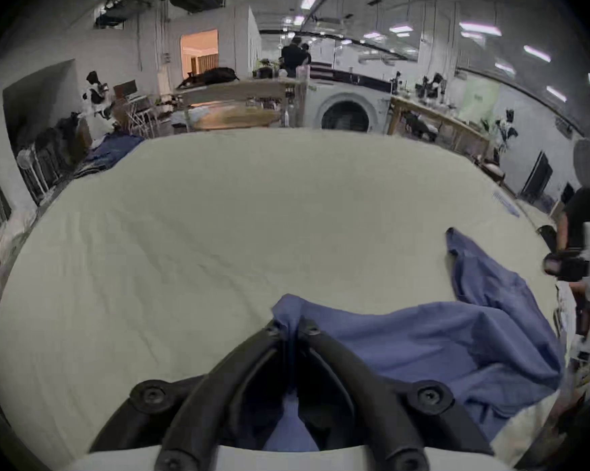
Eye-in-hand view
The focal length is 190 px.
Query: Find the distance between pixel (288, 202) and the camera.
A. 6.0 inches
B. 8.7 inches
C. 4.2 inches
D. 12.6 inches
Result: D
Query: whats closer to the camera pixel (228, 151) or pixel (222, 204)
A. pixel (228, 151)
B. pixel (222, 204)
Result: B
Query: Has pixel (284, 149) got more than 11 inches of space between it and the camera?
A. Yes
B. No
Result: A
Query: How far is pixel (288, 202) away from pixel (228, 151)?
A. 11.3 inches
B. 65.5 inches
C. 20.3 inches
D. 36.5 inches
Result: A
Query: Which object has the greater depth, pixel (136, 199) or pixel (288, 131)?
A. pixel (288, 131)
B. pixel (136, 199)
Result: A
